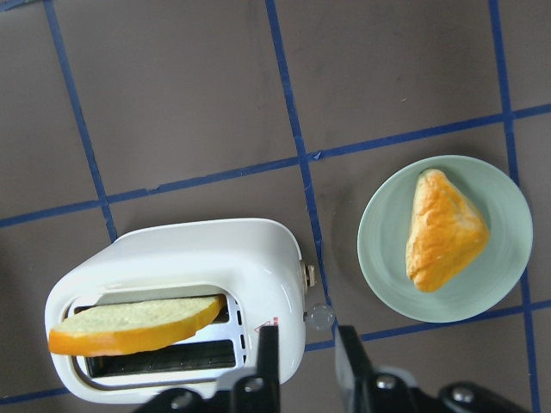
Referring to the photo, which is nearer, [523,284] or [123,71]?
[123,71]

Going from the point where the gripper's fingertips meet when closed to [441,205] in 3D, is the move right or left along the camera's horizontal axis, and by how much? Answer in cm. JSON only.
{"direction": "right", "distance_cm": 16.5}

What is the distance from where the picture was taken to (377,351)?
511 mm

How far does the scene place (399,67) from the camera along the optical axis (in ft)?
1.467

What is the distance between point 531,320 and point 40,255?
624 millimetres

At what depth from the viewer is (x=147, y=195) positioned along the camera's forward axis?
0.481 m

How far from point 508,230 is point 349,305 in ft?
0.684

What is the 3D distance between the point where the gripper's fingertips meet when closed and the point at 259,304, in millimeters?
174

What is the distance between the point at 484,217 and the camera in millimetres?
470

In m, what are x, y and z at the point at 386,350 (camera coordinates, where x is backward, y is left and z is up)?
(-0.511, -0.137, -0.189)

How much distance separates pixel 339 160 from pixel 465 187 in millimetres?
149

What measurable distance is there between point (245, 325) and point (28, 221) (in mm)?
332

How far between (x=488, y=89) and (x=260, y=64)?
0.852ft

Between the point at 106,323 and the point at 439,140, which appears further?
the point at 439,140

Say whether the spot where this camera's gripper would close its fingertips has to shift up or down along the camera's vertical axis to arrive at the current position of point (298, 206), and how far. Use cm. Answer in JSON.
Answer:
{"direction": "up", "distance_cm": 5.7}

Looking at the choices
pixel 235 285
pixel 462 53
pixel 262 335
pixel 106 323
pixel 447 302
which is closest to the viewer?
pixel 262 335

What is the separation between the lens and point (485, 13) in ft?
1.427

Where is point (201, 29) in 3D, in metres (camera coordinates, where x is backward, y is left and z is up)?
(-0.444, 0.089, 0.195)

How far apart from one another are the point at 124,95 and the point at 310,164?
0.754 ft

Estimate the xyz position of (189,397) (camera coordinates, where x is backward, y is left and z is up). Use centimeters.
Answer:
(-10.4, 2.4, -5.1)

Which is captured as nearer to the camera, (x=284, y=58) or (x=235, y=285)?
(x=235, y=285)

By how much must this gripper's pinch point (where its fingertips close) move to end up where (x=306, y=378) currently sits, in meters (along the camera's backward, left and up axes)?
(-0.361, -0.024, -0.168)

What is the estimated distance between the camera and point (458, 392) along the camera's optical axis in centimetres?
10.4

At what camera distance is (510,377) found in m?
0.514

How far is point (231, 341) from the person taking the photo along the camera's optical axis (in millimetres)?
360

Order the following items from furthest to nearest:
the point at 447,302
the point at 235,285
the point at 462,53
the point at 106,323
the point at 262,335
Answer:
the point at 447,302 → the point at 462,53 → the point at 235,285 → the point at 106,323 → the point at 262,335

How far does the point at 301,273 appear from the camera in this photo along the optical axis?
0.427 m
